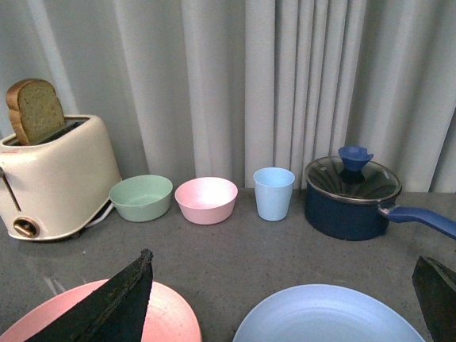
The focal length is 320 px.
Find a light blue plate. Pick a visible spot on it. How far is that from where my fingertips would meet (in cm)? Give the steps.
Where the fingertips would meet: pixel (278, 265), depth ≈ 10.0 cm
Light blue plate: pixel (316, 332), depth ≈ 38.3 cm
Forward = object depth - fingertip depth = 38.3 - 10.0 = 28.3 cm
Right of the fingertips ≈ 6.8 cm
Down from the fingertips ≈ 14.6 cm
Straight-line distance = √(forward² + right² + down²) = √(28.3² + 6.8² + 14.6²) = 32.6 cm
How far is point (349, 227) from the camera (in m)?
0.528
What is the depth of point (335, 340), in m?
0.374
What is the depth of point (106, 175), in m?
0.609
